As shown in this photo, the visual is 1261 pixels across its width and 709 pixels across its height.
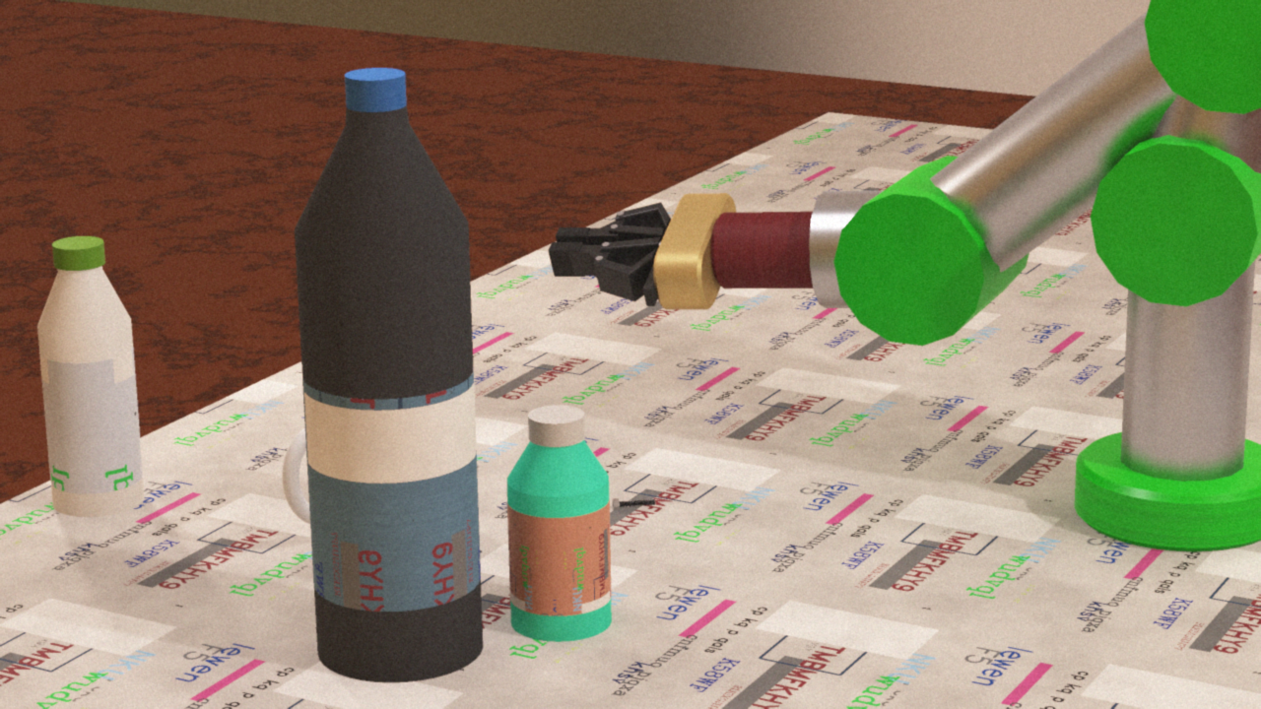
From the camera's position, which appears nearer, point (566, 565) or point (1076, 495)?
point (566, 565)

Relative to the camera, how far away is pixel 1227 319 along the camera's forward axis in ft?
5.07

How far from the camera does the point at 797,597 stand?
4.944 feet

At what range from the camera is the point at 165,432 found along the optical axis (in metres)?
1.78

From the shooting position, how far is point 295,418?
1807 mm

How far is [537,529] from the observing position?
143.6cm

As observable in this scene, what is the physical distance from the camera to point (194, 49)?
675.2 cm

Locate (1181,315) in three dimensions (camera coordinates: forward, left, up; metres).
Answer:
(1.543, -0.312, 0.022)

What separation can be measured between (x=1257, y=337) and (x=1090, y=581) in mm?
484

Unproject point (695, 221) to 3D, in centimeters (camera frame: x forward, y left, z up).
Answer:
(170.2, -4.0, 8.3)

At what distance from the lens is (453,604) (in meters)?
1.41

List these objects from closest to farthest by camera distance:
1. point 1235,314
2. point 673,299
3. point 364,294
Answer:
point 364,294 < point 1235,314 < point 673,299

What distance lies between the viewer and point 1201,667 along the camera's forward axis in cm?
141.1

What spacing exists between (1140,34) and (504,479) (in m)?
0.48

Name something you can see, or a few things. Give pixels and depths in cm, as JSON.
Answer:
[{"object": "bolt", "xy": [629, 503], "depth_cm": 163.8}]

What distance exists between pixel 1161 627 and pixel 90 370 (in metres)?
0.64

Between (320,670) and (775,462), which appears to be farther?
(775,462)

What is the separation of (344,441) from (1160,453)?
1.617 ft
